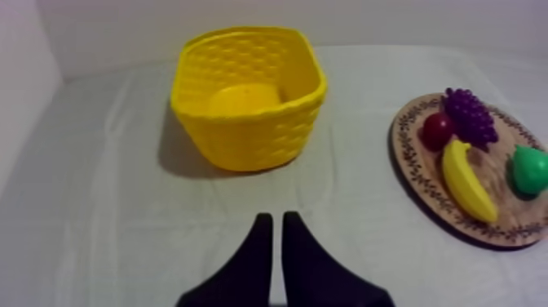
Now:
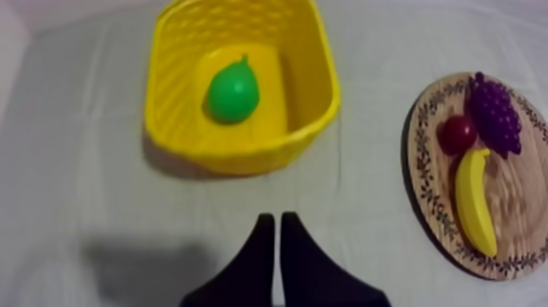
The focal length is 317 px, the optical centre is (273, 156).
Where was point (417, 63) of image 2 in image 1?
[395, 92]
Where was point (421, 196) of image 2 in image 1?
[411, 179]
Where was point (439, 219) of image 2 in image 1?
[433, 196]
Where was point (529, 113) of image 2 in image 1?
[502, 117]
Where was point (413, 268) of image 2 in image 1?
[418, 241]
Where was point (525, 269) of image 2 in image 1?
[533, 235]
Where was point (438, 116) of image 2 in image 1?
[417, 123]
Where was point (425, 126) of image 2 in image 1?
[406, 130]
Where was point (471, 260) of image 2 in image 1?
[474, 229]
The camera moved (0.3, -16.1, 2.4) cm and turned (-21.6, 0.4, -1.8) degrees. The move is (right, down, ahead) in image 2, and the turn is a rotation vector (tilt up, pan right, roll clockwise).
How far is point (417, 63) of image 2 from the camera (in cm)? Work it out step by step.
Same point in image 1: (395, 92)
Lens distortion: too large to triangulate
Depth by eye: about 45.2 cm
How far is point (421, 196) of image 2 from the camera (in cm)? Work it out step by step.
Same point in image 1: (411, 179)
Lens distortion: too large to triangulate
Depth by eye: about 35.8 cm
